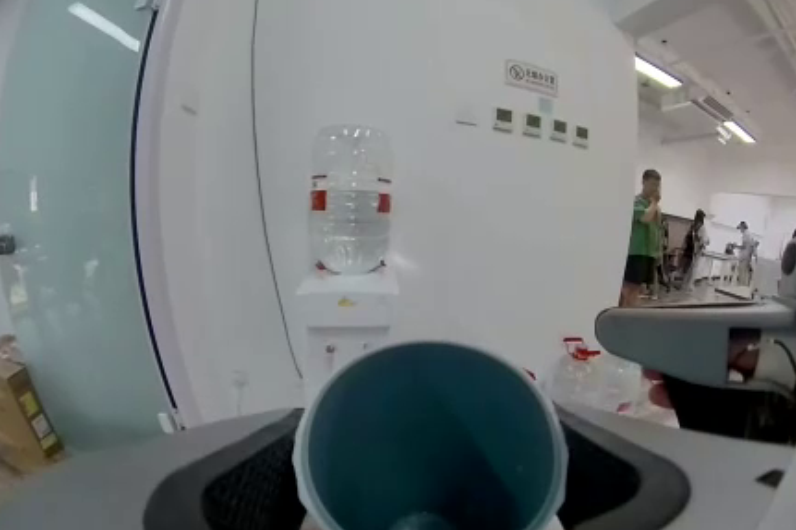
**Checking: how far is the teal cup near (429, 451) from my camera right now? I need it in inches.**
4.1 in

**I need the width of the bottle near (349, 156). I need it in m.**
0.231 m

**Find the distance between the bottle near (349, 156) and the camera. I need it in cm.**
74.2 cm

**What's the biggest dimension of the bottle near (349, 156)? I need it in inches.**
17.3 in

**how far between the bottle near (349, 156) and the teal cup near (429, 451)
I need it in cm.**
77.9 cm

